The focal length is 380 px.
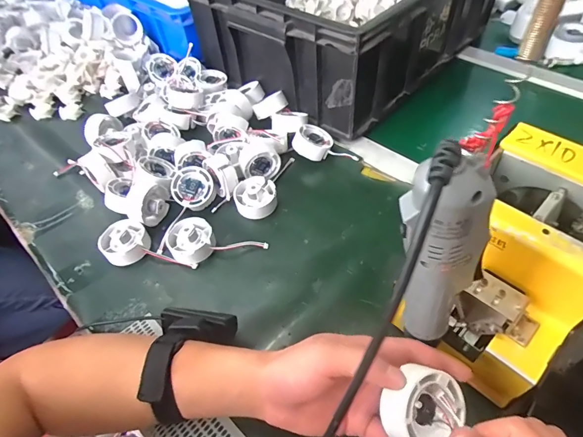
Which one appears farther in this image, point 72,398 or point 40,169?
point 40,169

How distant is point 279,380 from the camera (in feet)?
0.909

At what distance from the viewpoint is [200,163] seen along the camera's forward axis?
53.6 centimetres

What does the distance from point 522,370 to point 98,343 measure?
0.343m

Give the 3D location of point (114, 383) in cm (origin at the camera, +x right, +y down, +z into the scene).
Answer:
(-13.9, 13.0, 30.0)

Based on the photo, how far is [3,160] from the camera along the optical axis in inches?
25.34

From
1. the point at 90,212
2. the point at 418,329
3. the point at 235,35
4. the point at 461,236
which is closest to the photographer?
the point at 461,236

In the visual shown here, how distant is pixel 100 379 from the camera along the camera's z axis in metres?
0.302

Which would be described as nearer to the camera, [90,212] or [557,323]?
[557,323]

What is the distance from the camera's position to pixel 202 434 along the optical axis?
32.6 centimetres

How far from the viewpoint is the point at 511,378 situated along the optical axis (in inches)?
11.47

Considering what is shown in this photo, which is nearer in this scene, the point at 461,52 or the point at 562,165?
the point at 562,165

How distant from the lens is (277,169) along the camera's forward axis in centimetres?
54.1

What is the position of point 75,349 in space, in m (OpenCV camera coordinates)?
(-0.184, 0.112, 0.325)

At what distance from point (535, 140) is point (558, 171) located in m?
0.036

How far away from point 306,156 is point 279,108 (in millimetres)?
111

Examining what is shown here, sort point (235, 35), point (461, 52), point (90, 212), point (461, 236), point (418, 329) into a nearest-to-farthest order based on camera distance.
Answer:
point (461, 236) < point (418, 329) < point (90, 212) < point (235, 35) < point (461, 52)

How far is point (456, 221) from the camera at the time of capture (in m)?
0.183

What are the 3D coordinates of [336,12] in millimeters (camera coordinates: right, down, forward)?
(82, -376, 694)

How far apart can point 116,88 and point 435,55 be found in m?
0.585

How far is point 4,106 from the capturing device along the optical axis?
781mm

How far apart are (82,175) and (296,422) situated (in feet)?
1.602

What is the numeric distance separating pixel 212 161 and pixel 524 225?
369 mm
